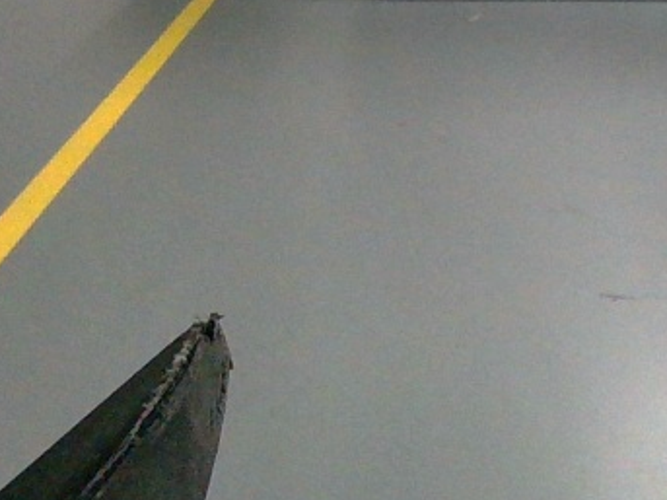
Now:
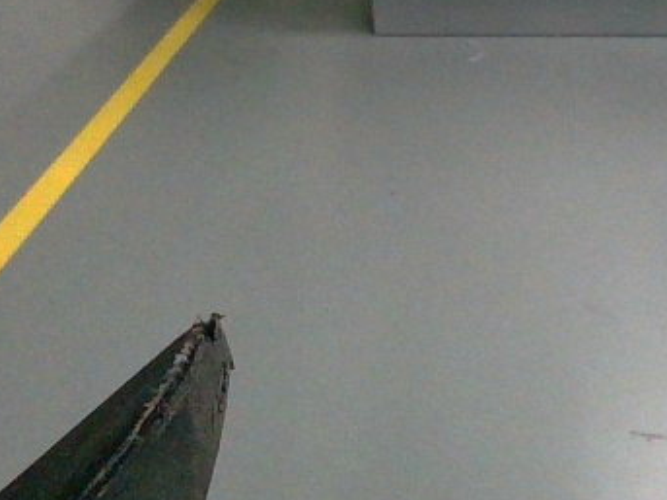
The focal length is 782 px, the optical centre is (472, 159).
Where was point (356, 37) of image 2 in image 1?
[366, 3]
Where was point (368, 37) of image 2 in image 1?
[376, 3]
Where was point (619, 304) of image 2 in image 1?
[600, 209]
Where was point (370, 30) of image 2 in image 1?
out of view
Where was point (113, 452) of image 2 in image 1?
on the gripper
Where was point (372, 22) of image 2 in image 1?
out of view
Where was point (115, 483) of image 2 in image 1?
on the gripper
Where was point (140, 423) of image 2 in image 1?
on the gripper
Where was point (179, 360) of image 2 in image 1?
on the gripper
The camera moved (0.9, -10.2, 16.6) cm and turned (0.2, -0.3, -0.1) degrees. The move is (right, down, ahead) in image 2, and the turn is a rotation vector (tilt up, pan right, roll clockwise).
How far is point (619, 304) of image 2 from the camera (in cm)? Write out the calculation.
Same point in image 1: (600, 209)
Lens distortion: small
With the camera's turn undone = (600, 209) rotated by (-0.2, 0.3, 0.1) degrees = (604, 212)
Disparity in y = 212 − 304 = -92 px
Pixels from centre = 212 − 159 = 53 px
Depth = (focal length × move down − pixels from centre × move ahead) ÷ disparity = (782 × (-10.2) − 53 × 16.6) ÷ (-92) = (-7976.4 − 879.8) ÷ (-92) = -8856.2 ÷ (-92) = 96.3 cm
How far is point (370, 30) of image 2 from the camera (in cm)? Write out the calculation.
Same point in image 1: out of view, so can't triangulate
Depth by eye ≈ 170.6 cm
